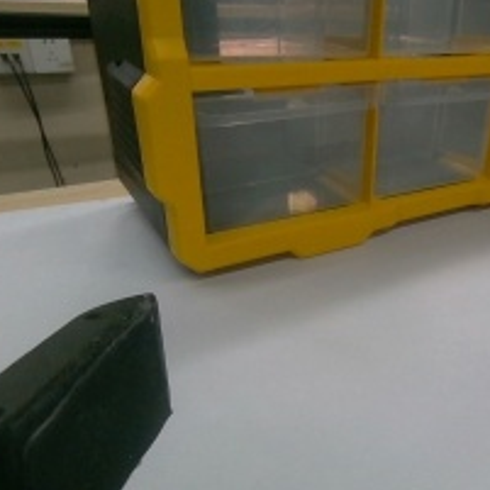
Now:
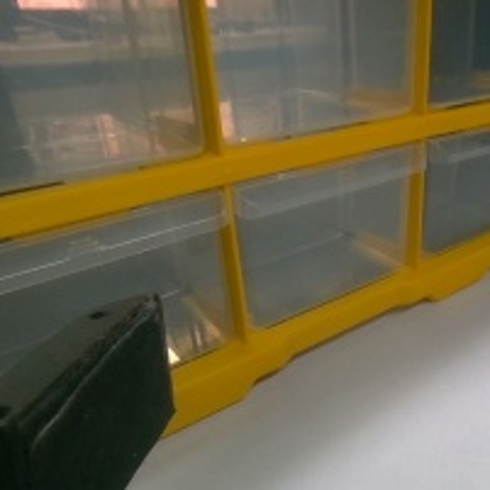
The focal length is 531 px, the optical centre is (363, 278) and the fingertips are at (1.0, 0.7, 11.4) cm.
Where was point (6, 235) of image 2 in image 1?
[255, 86]
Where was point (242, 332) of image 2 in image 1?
[368, 194]
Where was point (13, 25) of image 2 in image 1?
out of view
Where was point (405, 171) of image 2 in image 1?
out of view
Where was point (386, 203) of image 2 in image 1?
[475, 122]
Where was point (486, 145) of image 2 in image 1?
out of view
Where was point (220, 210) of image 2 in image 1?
[371, 97]
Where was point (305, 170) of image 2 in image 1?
[428, 81]
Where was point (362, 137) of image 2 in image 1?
[467, 64]
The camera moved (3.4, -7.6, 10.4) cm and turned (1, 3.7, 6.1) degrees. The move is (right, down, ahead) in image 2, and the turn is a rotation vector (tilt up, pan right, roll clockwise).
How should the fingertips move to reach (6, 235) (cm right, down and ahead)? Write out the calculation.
In image 1: (255, 86)
Lens distortion: small
Corrected for the turn = (255, 86) rotated by (-1, -3.7, -6.1) degrees = (200, 108)
Parallax in x = 200 − 6 = 194 px
Pixels from centre = 200 − 363 = -163 px
Depth = (focal length × move right − pixels from centre × move ahead) ÷ parallax = (531 × 3.4 − (-163) × 10.4) ÷ 194 = (1805.4 − (-1695.2)) ÷ 194 = 3500.6 ÷ 194 = 18.0 cm
Right of the camera = (x − centre x) × depth ÷ focal length = (6 − 363) × 18.0 ÷ 531 = -12.1 cm
Down from the camera = (y − centre y) × depth ÷ focal length = (235 − 278) × 18.0 ÷ 531 = -1.5 cm
Offset = (right, down, depth) − fingertips = (-12.1, -1.5, 18.0) − (1.0, 0.7, 11.4) = (-13.1, -2.2, 6.6) cm
Would closing now pinch that exact spot? no
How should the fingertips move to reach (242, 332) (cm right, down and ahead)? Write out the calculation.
In image 1: (368, 194)
Lens distortion: small
Corrected for the turn = (368, 194) rotated by (-1, -3.7, -6.1) degrees = (325, 205)
Parallax in y = 205 − 332 = -127 px
Pixels from centre = 205 − 278 = -73 px
Depth = (focal length × move down − pixels from centre × move ahead) ÷ parallax = (531 × (-7.6) − (-73) × 10.4) ÷ (-127) = (-4035.6 − (-759.2)) ÷ (-127) = -3276.4 ÷ (-127) = 25.8 cm
Right of the camera = (x − centre x) × depth ÷ focal length = (242 − 363) × 25.8 ÷ 531 = -5.9 cm
Down from the camera = (y − centre y) × depth ÷ focal length = (332 − 278) × 25.8 ÷ 531 = 2.6 cm
Offset = (right, down, depth) − fingertips = (-5.9, 2.6, 25.8) − (1.0, 0.7, 11.4) = (-6.9, 1.9, 14.4) cm
Would closing now pinch that exact spot? no
